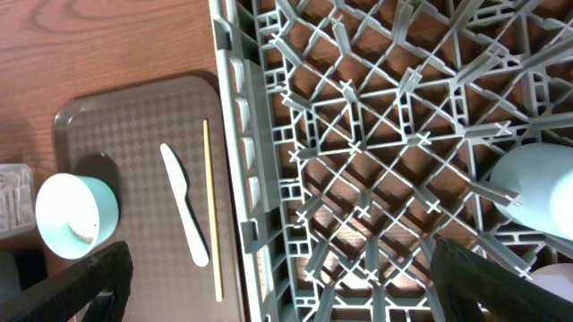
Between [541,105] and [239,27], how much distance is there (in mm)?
298

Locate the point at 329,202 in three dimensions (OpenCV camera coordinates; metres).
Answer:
(0.052, 0.050, 0.336)

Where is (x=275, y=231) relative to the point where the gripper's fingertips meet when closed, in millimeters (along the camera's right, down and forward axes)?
(-9, 46, 234)

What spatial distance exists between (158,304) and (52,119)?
0.341m

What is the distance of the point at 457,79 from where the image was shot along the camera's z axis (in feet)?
0.917

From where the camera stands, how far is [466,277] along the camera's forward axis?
7.5 centimetres

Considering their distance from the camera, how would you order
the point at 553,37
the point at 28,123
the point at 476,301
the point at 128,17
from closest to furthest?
the point at 476,301, the point at 553,37, the point at 128,17, the point at 28,123

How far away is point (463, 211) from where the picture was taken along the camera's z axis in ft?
0.953

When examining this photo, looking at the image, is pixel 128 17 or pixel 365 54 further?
pixel 128 17

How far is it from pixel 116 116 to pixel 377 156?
367 millimetres

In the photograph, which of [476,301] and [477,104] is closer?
[476,301]

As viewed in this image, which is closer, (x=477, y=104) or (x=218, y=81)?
(x=477, y=104)

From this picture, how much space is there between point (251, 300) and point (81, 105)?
1.293ft

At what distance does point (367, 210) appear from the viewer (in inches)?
9.70

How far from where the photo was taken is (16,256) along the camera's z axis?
0.465 m

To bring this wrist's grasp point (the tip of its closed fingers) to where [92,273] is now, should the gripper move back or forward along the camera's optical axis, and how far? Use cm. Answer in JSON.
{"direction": "back", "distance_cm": 2.2}

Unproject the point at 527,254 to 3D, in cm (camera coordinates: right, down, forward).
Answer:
(23.0, 9.0, 27.2)

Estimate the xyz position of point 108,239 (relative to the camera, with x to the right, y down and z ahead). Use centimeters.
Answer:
(-26.5, 12.1, 43.7)

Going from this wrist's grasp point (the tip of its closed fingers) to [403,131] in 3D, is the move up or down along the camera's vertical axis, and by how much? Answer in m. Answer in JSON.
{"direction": "up", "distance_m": 0.064}

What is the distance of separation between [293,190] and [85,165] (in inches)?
13.26

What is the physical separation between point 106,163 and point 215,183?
0.612 feet

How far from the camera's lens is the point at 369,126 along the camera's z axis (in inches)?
12.28

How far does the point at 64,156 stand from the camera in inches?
18.02

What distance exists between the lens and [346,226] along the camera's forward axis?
1.030 feet

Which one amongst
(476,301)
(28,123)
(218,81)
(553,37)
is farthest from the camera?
(28,123)

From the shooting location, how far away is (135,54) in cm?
41.3

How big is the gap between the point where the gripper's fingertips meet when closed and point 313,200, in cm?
22.9
